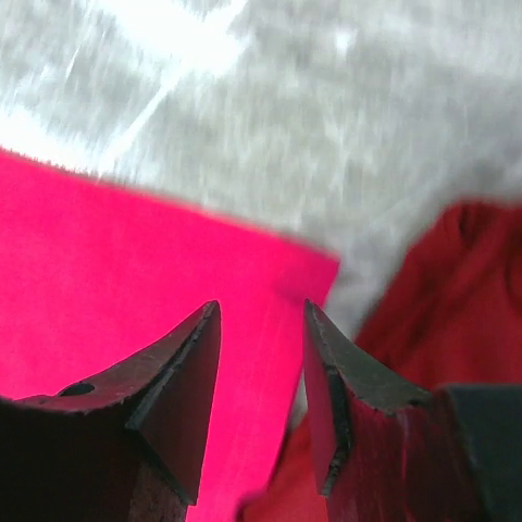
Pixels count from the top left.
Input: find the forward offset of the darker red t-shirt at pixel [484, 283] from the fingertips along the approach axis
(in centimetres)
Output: 0.6 cm from the fingertips.
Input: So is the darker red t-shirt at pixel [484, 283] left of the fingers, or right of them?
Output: Right, as far as I can tell.
